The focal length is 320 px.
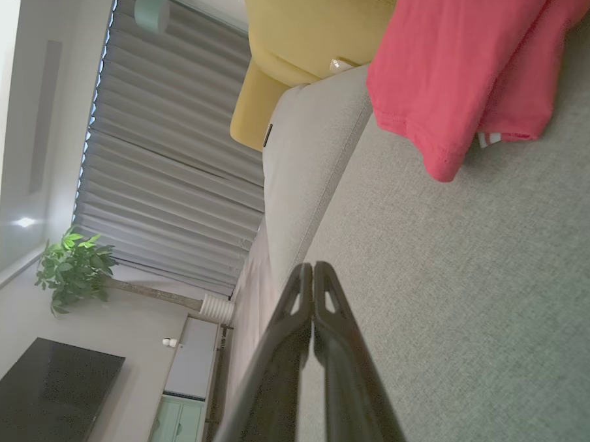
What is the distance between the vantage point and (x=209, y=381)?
2.54 m

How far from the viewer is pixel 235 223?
13.388 feet

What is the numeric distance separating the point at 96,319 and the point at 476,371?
145.18 inches

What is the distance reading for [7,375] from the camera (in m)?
2.21

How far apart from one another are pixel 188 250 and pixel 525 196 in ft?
14.02

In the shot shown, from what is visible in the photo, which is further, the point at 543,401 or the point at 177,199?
the point at 177,199

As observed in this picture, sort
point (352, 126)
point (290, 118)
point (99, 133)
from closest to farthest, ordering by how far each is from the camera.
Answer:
point (352, 126) → point (290, 118) → point (99, 133)

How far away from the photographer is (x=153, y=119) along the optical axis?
3.60 metres

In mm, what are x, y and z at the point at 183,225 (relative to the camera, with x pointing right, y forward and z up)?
(-1376, 4023, -65)

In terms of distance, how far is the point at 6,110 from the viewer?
275.0 cm

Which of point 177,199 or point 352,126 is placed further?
point 177,199

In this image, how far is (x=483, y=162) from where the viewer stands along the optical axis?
0.18 m

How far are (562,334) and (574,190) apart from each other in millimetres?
62

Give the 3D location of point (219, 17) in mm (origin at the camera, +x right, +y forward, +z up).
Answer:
(-717, 3219, 1938)

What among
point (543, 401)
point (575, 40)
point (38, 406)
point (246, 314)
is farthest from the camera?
point (246, 314)

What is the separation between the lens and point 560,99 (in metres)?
0.15

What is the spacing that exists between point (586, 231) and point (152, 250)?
4.42m

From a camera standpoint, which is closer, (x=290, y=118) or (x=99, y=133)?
(x=290, y=118)

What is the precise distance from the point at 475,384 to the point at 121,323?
366.5 centimetres

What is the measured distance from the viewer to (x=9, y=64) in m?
2.64

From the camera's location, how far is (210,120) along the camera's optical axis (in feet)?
12.01

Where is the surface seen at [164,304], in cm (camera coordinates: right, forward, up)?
(-148.8, 366.2, -96.0)

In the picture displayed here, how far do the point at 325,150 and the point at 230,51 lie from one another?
3302 millimetres
